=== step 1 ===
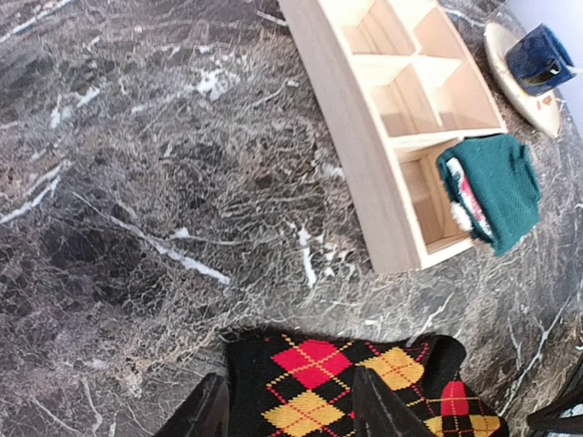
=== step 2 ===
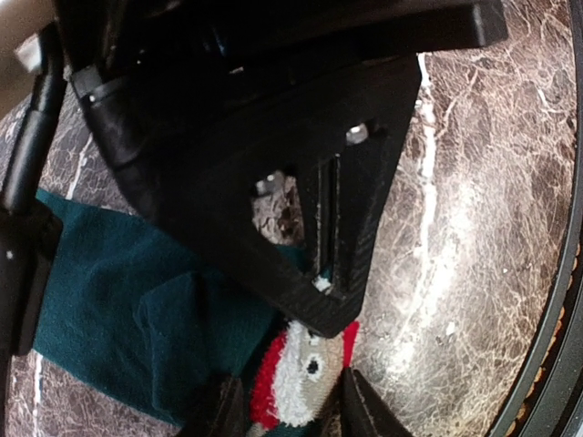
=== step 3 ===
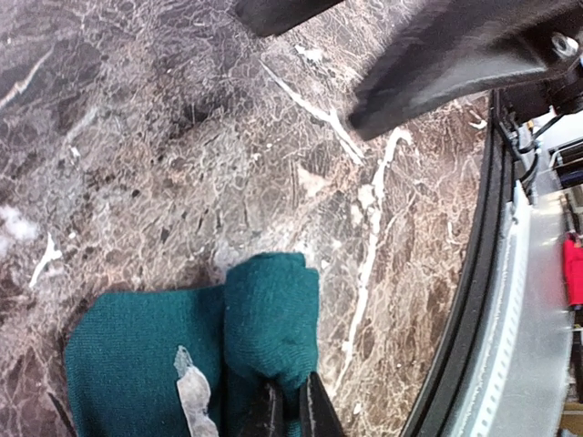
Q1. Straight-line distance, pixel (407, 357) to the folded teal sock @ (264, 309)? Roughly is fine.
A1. roughly 4 inches

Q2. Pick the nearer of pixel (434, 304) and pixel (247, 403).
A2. pixel (247, 403)

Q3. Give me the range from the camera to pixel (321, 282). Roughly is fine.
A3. roughly 5 inches

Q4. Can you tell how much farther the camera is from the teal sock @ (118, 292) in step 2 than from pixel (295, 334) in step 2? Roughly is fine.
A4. roughly 1 inch

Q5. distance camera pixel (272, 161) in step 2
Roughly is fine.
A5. roughly 2 inches

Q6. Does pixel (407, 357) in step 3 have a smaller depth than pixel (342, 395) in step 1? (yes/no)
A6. yes

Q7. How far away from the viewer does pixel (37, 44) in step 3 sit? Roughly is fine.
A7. roughly 3 inches

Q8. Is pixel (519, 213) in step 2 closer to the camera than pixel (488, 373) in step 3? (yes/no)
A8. yes

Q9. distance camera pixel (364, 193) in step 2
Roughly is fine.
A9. roughly 3 inches

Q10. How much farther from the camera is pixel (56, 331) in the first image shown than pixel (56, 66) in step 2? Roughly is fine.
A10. 4 inches

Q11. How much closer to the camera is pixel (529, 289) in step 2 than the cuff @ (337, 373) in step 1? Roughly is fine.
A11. 3 inches

